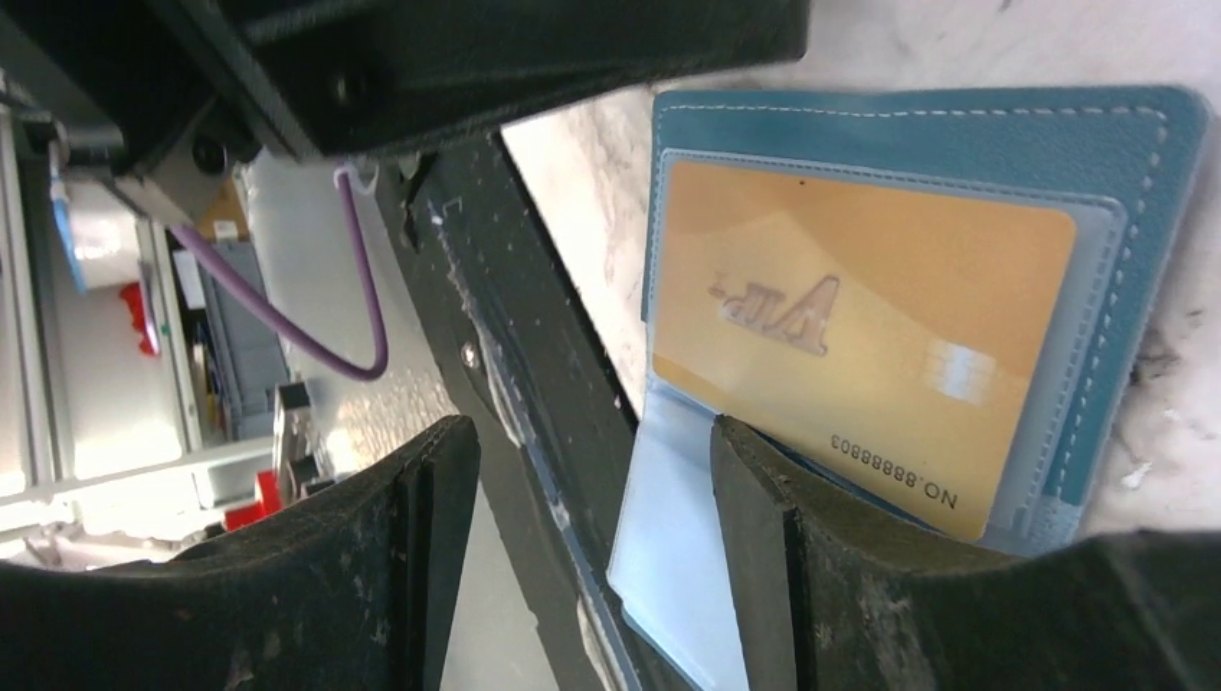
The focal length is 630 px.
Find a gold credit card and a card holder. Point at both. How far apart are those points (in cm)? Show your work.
Gold credit card: at (858, 295), depth ≈ 11.4 cm
Card holder: at (1061, 164), depth ≈ 8.7 cm
Difference in the image plane ≈ 2.5 cm
Depth difference = 11.4 - 8.7 = 2.7 cm
Total distance = sqrt(difference in the image plane^2 + depth difference^2) = sqrt(2.5^2 + 2.7^2) = 3.7 cm
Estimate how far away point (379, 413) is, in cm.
43.5
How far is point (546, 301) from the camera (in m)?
0.224
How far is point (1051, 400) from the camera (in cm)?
9.2
